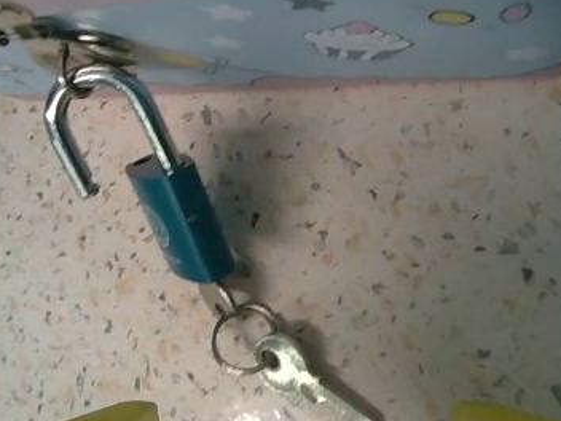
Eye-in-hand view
<question>what depth is the tiny blue padlock at pixel (179, 219) at
Report lengths in inches. Answer in JSON.</question>
<answer>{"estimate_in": 4.8}</answer>
<question>Guess how far pixel (494, 123) is from the lens. Report lengths in inches. Answer in JSON.</question>
<answer>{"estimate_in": 4.5}</answer>
<question>please estimate depth for pixel (214, 391)
Report lengths in inches. Answer in JSON.</question>
<answer>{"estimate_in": 5.7}</answer>
<question>Can you tell me whether pixel (431, 107) or pixel (325, 23) is closer to the camera? Answer in JSON.</question>
<answer>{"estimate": "pixel (325, 23)"}</answer>
<question>Which object has the greater depth, pixel (265, 134) or pixel (83, 35)? Answer in JSON.</question>
<answer>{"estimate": "pixel (265, 134)"}</answer>
<question>How much distance separates the camera from the key at pixel (322, 386), in inches? Answer in JSON.</question>
<answer>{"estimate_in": 5.1}</answer>
